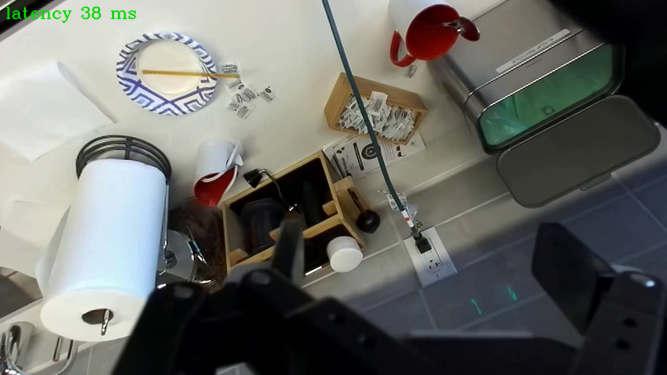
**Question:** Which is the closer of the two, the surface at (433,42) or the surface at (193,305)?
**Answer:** surface at (193,305)

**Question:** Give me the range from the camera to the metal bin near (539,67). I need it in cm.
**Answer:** 66.7

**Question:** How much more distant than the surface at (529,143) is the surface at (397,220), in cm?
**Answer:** 17.6

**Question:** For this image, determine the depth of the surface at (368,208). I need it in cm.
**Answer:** 89.3

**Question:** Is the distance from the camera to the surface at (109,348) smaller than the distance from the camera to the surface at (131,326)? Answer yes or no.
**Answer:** no

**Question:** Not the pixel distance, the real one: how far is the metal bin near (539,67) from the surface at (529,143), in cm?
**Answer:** 13.0

